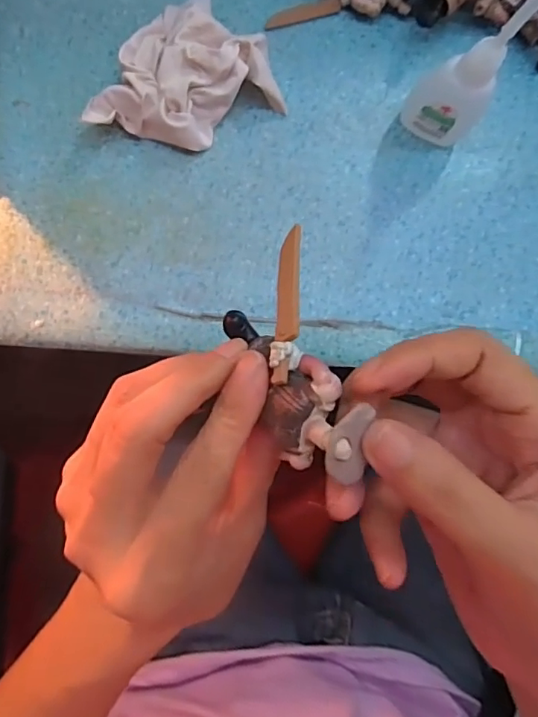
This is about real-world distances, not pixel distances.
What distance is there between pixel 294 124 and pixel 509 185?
11.8 cm

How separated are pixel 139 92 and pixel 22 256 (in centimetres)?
10.2

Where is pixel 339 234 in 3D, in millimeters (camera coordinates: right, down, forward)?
(36, -66, 269)

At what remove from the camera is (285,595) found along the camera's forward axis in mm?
474

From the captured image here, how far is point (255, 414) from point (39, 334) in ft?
0.45

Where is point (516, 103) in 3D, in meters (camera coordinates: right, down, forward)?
(0.137, -0.144, 0.285)

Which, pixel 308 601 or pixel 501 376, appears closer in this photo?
pixel 501 376

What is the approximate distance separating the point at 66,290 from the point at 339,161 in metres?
0.16

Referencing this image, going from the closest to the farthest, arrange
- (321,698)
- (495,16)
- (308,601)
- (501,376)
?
(501,376)
(495,16)
(321,698)
(308,601)

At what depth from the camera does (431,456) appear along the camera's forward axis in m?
0.16

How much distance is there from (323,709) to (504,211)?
0.34m

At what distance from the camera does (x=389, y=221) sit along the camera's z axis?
27.3 centimetres

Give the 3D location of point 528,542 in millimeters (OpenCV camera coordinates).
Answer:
(69, 47, 160)

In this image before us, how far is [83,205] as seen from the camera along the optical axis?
9.92 inches

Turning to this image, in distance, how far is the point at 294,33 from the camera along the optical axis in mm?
271

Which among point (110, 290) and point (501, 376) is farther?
point (110, 290)

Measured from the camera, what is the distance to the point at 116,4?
0.26 meters

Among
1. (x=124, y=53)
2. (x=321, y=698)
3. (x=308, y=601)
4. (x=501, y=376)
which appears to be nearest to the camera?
(x=501, y=376)

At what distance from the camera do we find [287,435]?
0.17 meters

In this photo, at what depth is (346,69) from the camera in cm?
27.4

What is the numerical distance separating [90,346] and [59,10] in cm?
19.3

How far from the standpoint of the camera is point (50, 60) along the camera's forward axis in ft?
0.83

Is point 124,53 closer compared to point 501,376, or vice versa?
point 501,376
